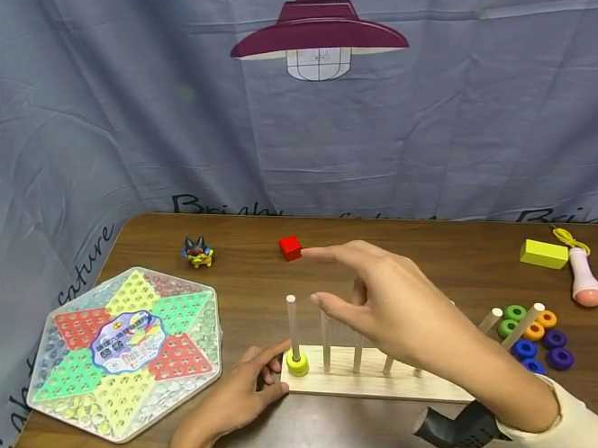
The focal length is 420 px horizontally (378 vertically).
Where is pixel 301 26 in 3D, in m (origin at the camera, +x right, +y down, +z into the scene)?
(0.003, -0.246, 0.489)

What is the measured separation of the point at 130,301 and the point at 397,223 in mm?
477

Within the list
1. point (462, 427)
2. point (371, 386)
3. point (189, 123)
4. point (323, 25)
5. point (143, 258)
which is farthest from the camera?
point (143, 258)

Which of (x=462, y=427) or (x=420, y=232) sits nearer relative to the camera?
(x=462, y=427)

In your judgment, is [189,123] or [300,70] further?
[189,123]

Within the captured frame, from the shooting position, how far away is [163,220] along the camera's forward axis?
804 millimetres

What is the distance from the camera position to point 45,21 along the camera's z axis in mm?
499

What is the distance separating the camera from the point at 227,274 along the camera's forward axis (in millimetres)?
701

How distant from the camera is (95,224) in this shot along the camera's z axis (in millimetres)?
738

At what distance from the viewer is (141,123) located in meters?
0.63

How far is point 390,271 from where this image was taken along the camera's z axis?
0.31 meters

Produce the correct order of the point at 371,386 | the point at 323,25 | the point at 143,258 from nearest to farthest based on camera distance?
the point at 323,25 → the point at 371,386 → the point at 143,258

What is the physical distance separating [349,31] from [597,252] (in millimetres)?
544

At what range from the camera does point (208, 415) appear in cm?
46.1

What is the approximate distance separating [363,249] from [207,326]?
0.36 m

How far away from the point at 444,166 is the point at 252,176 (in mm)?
304

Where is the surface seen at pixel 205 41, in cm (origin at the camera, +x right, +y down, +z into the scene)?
(-11.0, -23.6, 50.4)

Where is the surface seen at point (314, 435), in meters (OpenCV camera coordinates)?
(0.019, 0.291, 0.513)

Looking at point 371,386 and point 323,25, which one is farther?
point 371,386

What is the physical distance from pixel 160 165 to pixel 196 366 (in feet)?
1.20

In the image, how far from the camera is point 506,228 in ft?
2.41

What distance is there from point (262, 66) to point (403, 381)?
47.6 cm

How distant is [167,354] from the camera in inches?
23.14
